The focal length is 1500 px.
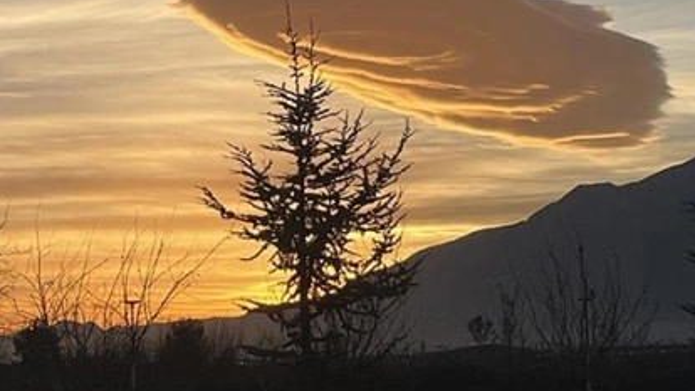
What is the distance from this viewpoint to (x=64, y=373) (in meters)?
40.7

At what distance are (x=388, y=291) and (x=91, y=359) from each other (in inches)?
724

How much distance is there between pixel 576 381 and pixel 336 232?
42753 mm

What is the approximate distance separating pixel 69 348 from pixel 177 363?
3521 centimetres

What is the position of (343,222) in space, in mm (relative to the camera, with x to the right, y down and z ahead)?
(-68, 435, 24376)

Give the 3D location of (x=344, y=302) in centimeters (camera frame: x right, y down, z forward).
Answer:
(-4, 173, 2417)

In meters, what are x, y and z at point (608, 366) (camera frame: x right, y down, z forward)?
(13.24, 8.68, 76.18)

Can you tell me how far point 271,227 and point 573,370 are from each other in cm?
4273

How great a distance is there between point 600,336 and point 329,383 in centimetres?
5392

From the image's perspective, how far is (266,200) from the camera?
24.5 meters

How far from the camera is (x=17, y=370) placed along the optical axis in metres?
59.2

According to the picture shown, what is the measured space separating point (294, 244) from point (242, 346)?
2.30m

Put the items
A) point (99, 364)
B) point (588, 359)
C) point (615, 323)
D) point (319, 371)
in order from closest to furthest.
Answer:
point (319, 371)
point (99, 364)
point (588, 359)
point (615, 323)

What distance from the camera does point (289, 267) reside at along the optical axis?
80.1ft

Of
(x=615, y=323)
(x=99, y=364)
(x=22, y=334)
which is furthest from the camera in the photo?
(x=615, y=323)

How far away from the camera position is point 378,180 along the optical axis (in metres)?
24.6

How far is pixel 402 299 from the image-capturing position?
26.0 metres

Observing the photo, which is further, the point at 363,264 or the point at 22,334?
the point at 22,334

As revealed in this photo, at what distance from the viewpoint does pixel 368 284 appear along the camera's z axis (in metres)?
24.3

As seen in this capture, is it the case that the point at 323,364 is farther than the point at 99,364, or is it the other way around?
the point at 99,364

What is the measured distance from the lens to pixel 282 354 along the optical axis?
24.3 meters

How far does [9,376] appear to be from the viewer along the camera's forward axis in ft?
203
